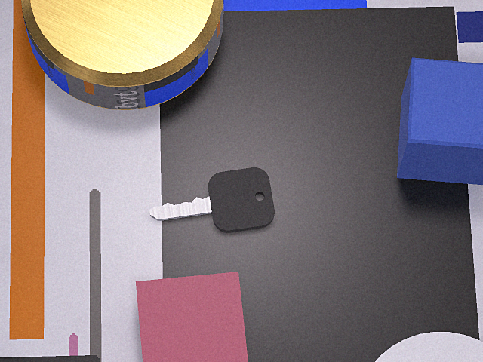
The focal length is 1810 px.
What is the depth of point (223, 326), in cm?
71.5
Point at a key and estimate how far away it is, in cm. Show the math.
Position in the image: (229, 201)
Edges: (150, 212), (271, 195)
Size in pixels = sqrt((271 - 150)^2 + (212 - 195)^2) = 122 px
Actual size: about 5.1 cm
Distance from the camera = focal length * actual size / size in pixels = 1810 * 5.1 / 122 = 75.7 cm
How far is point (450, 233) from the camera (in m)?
0.758
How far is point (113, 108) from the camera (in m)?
0.768
